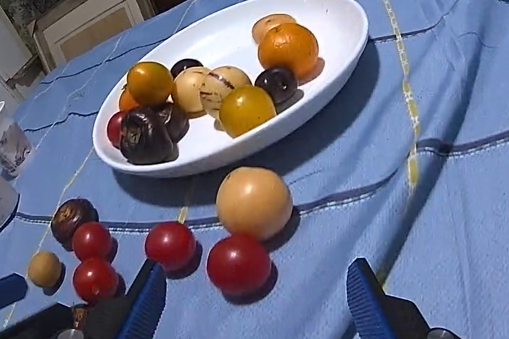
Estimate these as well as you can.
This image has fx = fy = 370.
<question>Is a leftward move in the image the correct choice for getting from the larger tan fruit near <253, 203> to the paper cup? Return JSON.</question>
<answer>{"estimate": "yes"}</answer>
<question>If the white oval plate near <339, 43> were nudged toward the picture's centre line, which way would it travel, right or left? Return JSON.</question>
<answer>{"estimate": "left"}</answer>
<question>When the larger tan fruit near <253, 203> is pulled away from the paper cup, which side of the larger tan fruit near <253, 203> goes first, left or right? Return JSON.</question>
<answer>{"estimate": "right"}</answer>
